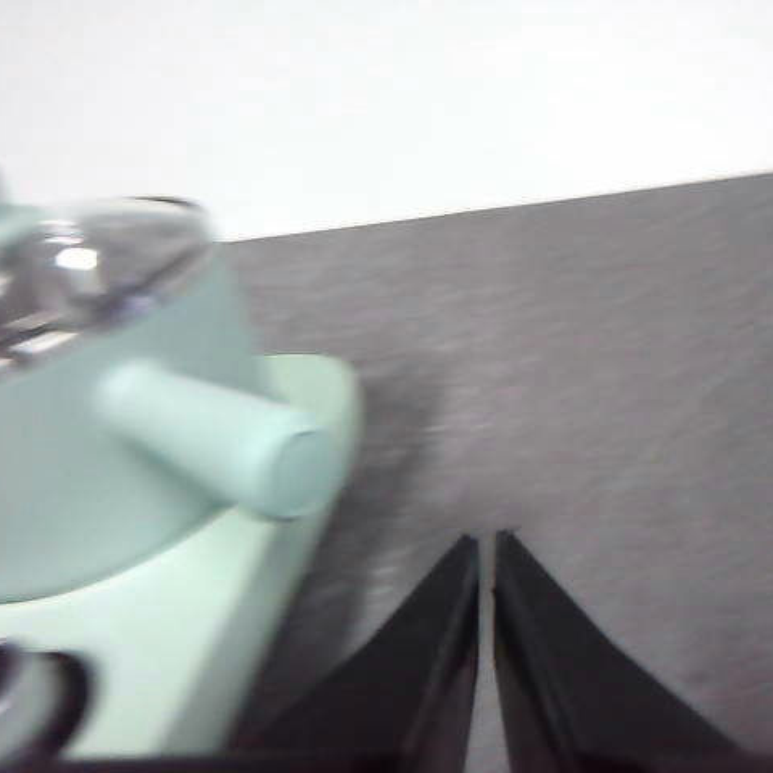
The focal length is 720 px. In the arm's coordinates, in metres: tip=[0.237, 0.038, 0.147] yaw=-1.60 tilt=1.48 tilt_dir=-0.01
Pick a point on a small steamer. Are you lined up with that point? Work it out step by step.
Small steamer: pixel (68, 437)
Going straight down, the gripper lands: below the image
Offset right in the image ~ -0.136 m
Offset up in the image ~ 0.101 m
Image right, in the arm's axes = (cos(yaw), sin(yaw)) = (cos(-1.60), sin(-1.60)) = (-0.029, -1.000)
Image up, in the arm's axes = (-sin(yaw), cos(yaw)) = (1.000, -0.029)
Move = offset right * image right + offset up * image up = -0.136 * (-0.029, -1.000) + 0.101 * (1.000, -0.029) = (0.105, 0.133) m
New position = tip + move = (0.237, 0.038) + (0.105, 0.133) = (0.342, 0.171) m
Length of the move = sqrt(0.105**2 + 0.133**2) = 0.169 m
Lined up (within 0.02 m)? 0.169 >= 0.02, so no
